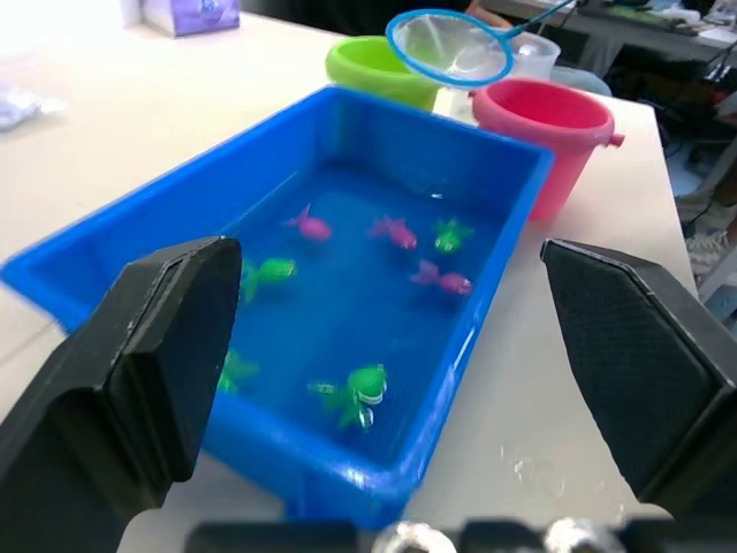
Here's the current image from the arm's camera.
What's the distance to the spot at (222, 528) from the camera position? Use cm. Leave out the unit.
4

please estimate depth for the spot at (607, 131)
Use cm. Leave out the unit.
35

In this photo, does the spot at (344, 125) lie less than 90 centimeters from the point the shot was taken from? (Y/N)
Y

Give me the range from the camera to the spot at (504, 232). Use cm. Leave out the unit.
26

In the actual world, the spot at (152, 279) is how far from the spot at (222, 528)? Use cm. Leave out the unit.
4

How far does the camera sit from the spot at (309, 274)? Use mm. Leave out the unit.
304

